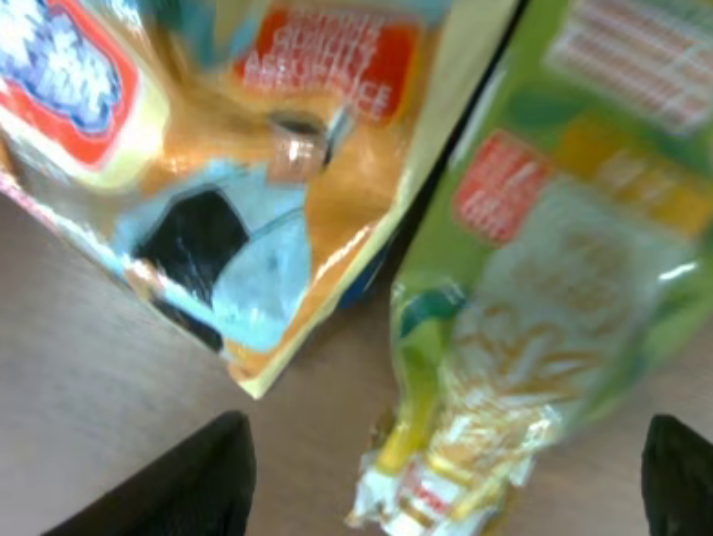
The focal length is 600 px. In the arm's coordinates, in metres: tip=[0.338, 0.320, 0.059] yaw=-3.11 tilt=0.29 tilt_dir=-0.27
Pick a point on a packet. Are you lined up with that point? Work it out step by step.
Packet: at (197, 87)
Spot straight below the gripper: (470, 383)
Offset right in the image ≈ -0.058 m
Offset up in the image ≈ 0.051 m
Image right, in the arm's axes = (cos(yaw), sin(yaw)) = (cos(-3.11), sin(-3.11)) = (-1.000, -0.032)
Image up, in the arm's axes = (-sin(yaw), cos(yaw)) = (0.032, -1.000)
Move = offset right × image right + offset up × image up = -0.058 × (-1.000, -0.032) + 0.051 × (0.032, -1.000) = (0.060, -0.049) m
New position = tip + move = (0.338, 0.320) + (0.060, -0.049) = (0.398, 0.271) m
Distance to move = √(0.060² + (-0.049)²) = 0.077 m
Lined up (within 0.02 m)? 0.077 ≥ 0.02, so no
